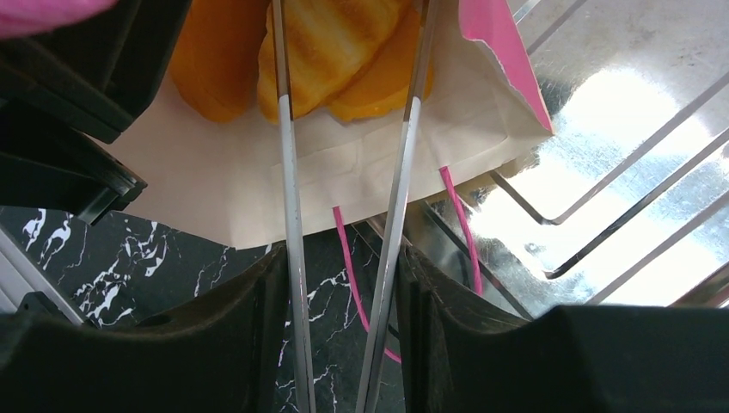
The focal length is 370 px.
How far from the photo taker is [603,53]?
0.695 feet

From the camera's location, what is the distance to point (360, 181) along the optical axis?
9.49 inches

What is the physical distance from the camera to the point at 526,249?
0.218 meters

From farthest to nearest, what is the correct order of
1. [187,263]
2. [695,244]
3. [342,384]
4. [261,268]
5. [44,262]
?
1. [44,262]
2. [187,263]
3. [342,384]
4. [695,244]
5. [261,268]

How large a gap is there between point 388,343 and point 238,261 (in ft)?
0.423

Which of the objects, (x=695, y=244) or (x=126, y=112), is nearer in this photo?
(x=126, y=112)

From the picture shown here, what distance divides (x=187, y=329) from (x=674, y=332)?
6.9 centimetres

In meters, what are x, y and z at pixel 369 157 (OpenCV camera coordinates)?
(0.003, -0.034, 0.241)

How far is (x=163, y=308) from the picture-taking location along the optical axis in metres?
0.306

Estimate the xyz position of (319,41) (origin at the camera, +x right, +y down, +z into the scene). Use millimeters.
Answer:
(-25, -93, 205)

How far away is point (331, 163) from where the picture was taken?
0.246 m

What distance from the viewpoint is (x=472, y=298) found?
0.091m

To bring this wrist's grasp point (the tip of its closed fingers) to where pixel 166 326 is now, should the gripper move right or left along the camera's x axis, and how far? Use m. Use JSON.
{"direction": "left", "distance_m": 0.029}

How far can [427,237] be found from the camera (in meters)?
0.237

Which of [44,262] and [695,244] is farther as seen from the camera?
[44,262]

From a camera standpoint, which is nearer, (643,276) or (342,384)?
(643,276)

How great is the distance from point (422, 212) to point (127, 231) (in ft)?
0.852

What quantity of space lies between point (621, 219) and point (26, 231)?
511mm

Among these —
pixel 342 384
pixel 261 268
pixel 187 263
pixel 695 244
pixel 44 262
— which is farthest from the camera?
pixel 44 262

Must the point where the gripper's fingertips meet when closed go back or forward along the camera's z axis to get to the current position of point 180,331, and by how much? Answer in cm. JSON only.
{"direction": "back", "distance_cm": 8.7}

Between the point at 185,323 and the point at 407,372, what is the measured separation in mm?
75

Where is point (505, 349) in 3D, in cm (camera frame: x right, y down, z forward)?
(1.8, 1.7, 4.6)

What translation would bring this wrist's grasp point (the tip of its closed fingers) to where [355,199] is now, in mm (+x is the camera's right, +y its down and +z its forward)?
(2, -24, 92)

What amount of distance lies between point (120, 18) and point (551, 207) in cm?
21.4

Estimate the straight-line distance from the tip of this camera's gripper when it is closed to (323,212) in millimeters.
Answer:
99

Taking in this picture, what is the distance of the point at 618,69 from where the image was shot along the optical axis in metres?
0.209

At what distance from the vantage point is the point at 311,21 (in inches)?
7.94
